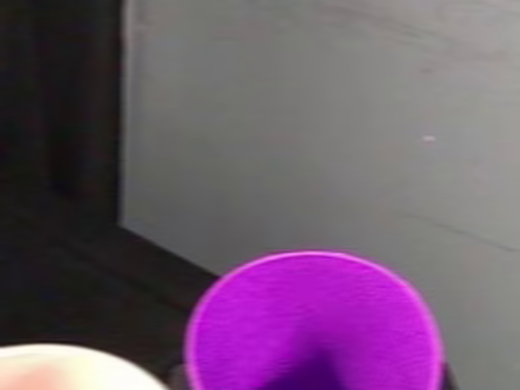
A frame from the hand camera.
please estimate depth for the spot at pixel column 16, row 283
Approximately 493 mm
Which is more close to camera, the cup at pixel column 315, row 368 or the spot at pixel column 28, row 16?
The cup at pixel column 315, row 368
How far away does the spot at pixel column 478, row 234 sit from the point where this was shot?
Approximately 718 mm
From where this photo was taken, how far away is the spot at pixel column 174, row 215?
Approximately 968 mm
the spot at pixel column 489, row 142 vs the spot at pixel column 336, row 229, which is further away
The spot at pixel column 336, row 229
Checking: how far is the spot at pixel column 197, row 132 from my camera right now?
Approximately 896 mm
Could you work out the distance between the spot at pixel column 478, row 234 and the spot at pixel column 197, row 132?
Approximately 375 mm
